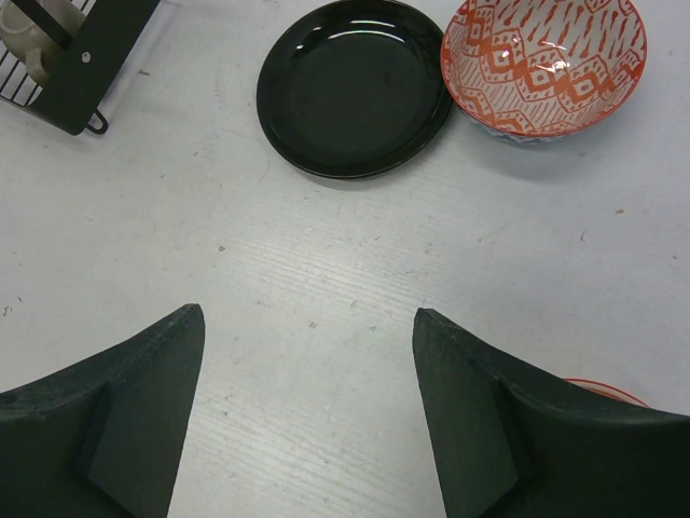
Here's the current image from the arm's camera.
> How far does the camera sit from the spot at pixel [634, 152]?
0.326 m
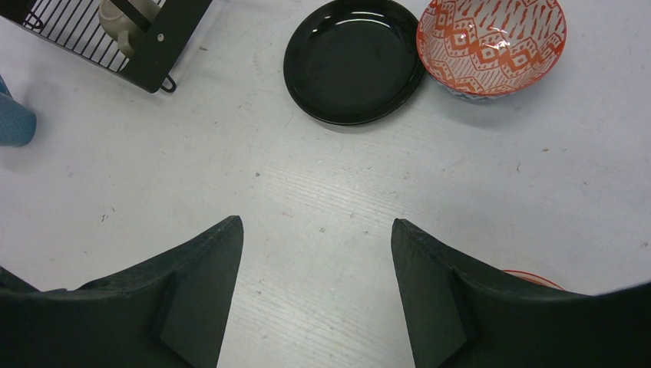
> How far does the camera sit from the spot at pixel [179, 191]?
0.379 m
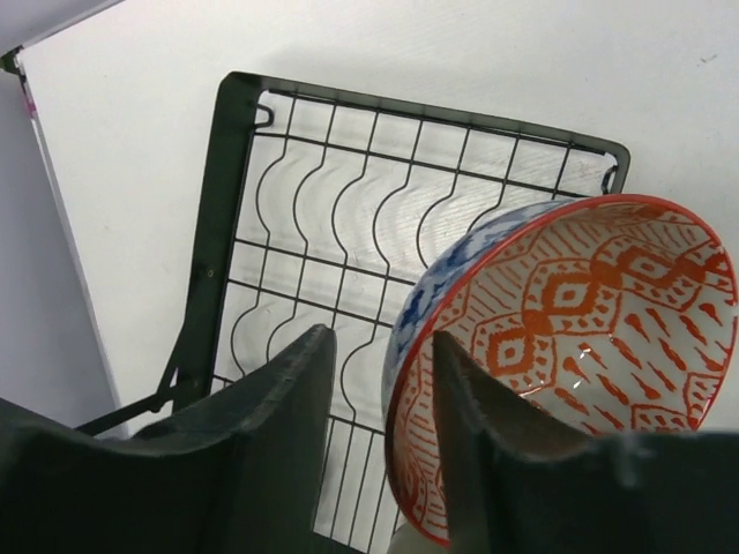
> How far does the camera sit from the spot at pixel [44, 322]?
0.531 m
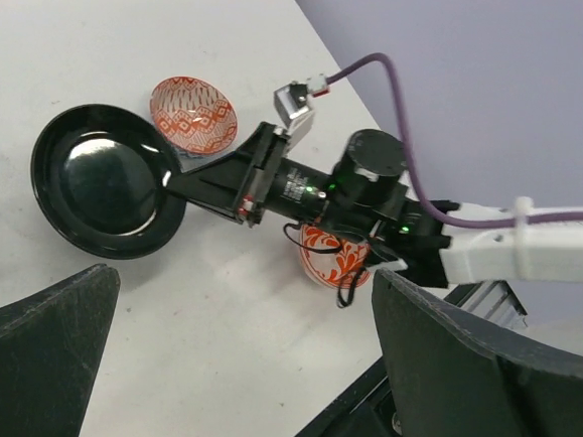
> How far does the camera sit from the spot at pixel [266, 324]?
0.546 m
